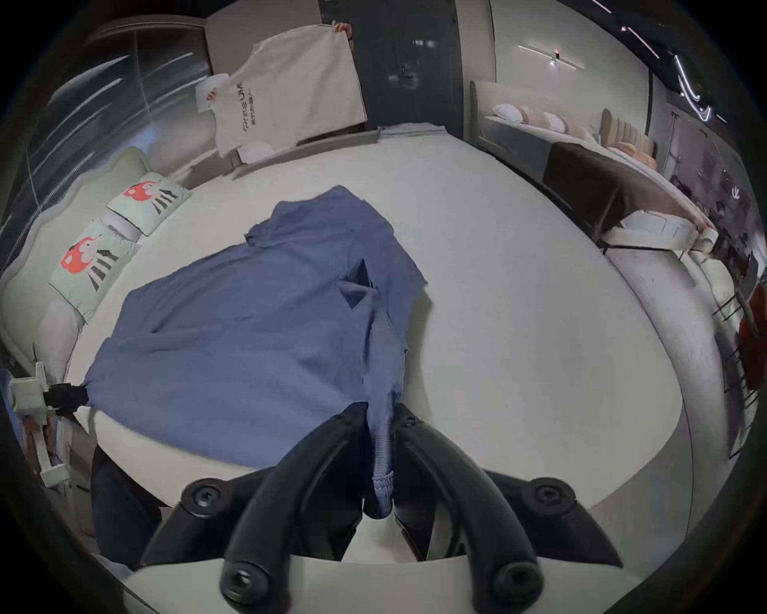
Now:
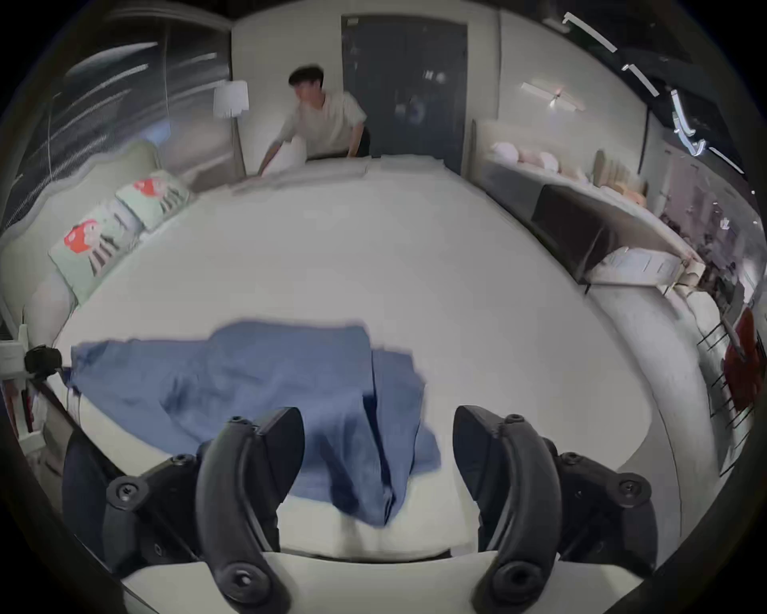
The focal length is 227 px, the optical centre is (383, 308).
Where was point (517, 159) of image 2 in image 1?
[521, 120]
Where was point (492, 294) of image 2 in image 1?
[516, 268]
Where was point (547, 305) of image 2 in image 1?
[576, 278]
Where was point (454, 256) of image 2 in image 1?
[469, 226]
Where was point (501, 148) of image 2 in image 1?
[503, 109]
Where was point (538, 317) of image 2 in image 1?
[568, 293]
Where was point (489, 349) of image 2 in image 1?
[518, 338]
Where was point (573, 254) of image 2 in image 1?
[589, 216]
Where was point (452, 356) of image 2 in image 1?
[475, 349]
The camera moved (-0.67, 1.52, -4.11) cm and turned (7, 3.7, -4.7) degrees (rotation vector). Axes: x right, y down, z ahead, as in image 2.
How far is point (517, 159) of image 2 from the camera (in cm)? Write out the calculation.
In image 1: (521, 120)
Lens distortion: too large to triangulate
Estimated depth ≈ 185.1 cm
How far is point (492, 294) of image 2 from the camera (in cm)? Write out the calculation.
In image 1: (516, 268)
Lens distortion: too large to triangulate
Estimated depth ≈ 29.9 cm
